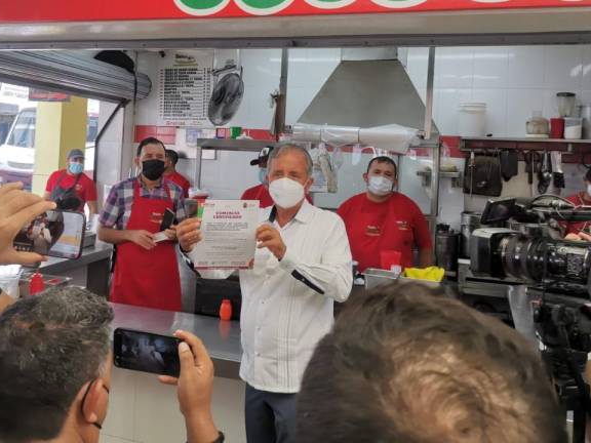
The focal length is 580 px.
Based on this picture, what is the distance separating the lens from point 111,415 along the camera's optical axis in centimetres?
308

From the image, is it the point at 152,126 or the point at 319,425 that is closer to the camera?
the point at 319,425

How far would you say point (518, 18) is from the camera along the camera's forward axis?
2271mm

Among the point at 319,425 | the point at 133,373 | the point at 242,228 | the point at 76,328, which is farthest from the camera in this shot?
the point at 133,373

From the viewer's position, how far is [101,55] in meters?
5.86

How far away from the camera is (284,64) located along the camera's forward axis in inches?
162

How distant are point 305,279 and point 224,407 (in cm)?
104

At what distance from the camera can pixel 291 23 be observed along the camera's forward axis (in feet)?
8.06

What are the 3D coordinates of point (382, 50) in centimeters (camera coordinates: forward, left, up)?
(513, -76, 150)

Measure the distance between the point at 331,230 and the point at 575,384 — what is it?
119 centimetres

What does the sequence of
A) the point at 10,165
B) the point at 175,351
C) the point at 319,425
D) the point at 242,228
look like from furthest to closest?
the point at 10,165 → the point at 242,228 → the point at 175,351 → the point at 319,425

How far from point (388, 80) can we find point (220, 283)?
229cm

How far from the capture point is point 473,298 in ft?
15.6

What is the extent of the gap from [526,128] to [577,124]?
1.44 feet

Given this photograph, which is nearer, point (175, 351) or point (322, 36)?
point (175, 351)

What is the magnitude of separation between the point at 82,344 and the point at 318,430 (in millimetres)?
751

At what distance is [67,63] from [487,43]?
3257 millimetres

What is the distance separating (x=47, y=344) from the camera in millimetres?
1122

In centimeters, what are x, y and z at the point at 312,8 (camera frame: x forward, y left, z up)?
(234, -7, 86)

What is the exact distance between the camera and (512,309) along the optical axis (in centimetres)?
391

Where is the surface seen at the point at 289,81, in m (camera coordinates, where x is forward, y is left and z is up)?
(6.66, 0.07, 1.61)

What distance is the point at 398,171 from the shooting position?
6276mm

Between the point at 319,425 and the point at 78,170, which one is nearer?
the point at 319,425
